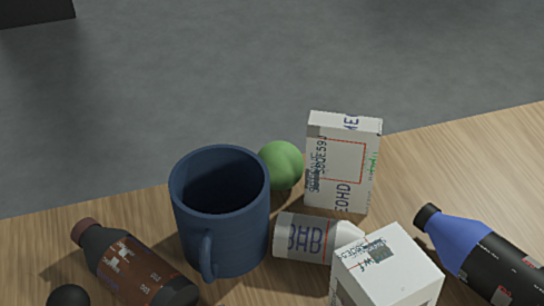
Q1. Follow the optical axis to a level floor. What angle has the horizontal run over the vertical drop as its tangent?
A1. about 46°

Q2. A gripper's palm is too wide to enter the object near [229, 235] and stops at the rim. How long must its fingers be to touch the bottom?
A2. about 91 millimetres

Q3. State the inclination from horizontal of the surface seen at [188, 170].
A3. about 89°

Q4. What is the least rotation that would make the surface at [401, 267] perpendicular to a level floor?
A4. about 90°

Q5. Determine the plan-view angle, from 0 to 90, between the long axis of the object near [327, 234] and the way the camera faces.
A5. about 78°

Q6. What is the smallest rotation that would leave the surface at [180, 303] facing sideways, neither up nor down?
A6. about 0°

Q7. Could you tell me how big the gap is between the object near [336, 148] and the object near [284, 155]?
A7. about 6 millimetres

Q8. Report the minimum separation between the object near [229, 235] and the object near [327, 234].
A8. about 8 millimetres

